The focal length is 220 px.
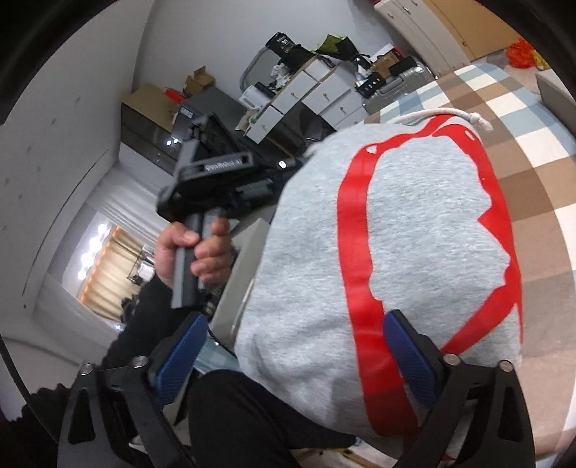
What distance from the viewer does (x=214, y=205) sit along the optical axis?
218 millimetres

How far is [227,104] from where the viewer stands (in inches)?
68.88

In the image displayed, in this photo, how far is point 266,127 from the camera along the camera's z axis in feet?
5.10

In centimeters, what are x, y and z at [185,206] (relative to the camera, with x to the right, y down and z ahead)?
(-11.4, -4.6, 20.9)

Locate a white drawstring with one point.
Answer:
(444, 111)

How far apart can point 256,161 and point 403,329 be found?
172 millimetres

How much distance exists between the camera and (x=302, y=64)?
1.10m

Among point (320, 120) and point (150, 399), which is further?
point (320, 120)

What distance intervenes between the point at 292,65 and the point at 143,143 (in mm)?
2168

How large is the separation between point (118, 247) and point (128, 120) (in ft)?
9.45

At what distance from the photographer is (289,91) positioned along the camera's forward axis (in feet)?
4.11

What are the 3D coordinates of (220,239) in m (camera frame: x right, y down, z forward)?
(-0.077, -0.011, 0.219)

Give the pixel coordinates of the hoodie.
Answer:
[414,230]

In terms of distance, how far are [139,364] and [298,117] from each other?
2149mm

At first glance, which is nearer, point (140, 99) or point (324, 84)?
point (324, 84)

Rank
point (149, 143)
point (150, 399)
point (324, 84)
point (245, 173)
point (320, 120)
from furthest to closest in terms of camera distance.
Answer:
point (149, 143) > point (320, 120) > point (324, 84) > point (245, 173) > point (150, 399)

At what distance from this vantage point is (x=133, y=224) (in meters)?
2.73

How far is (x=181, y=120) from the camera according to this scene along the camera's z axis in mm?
1611

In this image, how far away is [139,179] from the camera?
2.80 m
